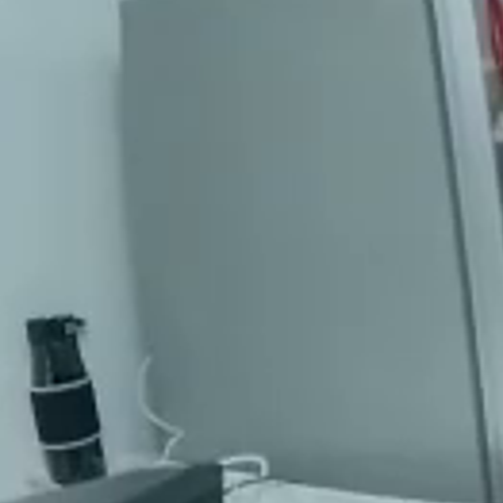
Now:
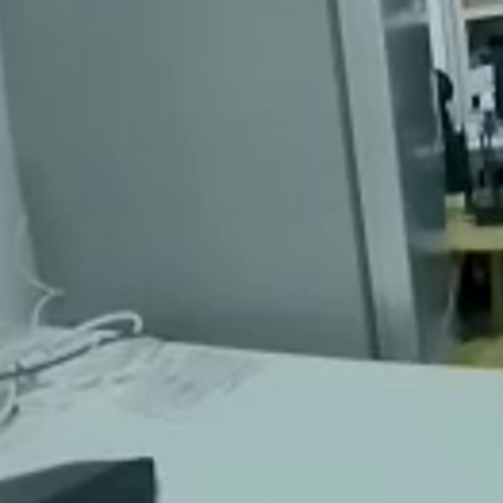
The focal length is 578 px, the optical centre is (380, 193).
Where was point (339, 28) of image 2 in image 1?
[460, 211]
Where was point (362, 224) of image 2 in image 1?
[480, 381]
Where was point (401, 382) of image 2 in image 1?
out of view
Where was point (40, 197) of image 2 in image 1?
[164, 344]
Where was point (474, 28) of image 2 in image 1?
out of view
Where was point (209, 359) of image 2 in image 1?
out of view
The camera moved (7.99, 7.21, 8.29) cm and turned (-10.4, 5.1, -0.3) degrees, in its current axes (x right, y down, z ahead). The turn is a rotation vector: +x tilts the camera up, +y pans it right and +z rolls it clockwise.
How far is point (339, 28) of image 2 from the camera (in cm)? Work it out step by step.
Match in image 1: (460, 211)
Lens distortion: small
Without the rotation = (460, 211) rotated by (10.4, -5.1, 0.3) degrees = (409, 106)
Shift in y = 106 - 28 = 78 px
Pixels from centre = 106 - 193 = -87 px
Depth = (focal length * move down - pixels from centre * move ahead) / shift = (578 * 7.21 - (-87) * 8.29) / 78 = (4167.38 - (-721.23)) / 78 = 4888.61 / 78 = 62.7 cm
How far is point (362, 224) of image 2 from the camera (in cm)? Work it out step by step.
Match in image 1: (480, 381)
Lens distortion: too large to triangulate
Depth by eye ≈ 67.4 cm
